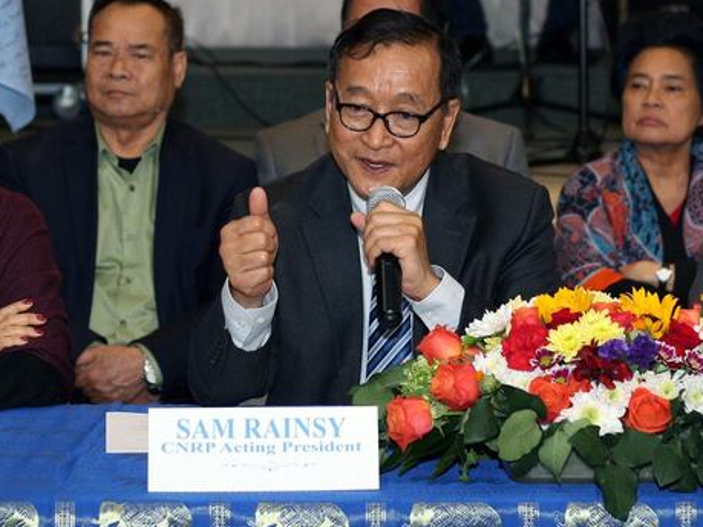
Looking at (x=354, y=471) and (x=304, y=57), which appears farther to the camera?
(x=304, y=57)

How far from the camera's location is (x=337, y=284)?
520 centimetres

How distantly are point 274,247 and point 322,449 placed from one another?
0.88 metres

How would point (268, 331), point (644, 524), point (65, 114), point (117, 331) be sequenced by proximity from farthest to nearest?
point (65, 114) → point (117, 331) → point (268, 331) → point (644, 524)

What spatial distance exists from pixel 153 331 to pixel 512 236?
6.35 feet

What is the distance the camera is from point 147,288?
742cm

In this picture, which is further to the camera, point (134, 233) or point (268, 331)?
point (134, 233)

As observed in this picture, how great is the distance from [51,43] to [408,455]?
32.7 ft

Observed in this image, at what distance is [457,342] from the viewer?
405 centimetres

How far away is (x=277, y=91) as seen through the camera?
14.2 meters

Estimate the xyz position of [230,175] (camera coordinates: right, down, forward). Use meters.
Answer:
(-0.29, -0.21, 7.37)

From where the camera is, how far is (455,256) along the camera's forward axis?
5283mm

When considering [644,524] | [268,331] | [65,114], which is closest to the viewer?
[644,524]

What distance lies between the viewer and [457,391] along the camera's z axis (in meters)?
3.81

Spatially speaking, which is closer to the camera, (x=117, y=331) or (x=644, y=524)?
(x=644, y=524)

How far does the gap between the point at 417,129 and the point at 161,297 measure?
215 centimetres

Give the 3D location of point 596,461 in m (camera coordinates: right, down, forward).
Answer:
(0.29, 0.23, 3.69)

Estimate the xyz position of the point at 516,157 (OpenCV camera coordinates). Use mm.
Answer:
(409, -263, 7722)

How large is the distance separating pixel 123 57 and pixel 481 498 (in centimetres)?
407

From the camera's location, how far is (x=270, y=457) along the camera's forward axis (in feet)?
12.5

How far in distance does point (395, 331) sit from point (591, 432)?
1517mm

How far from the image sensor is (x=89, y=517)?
3.71 metres

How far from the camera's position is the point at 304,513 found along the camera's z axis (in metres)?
3.71
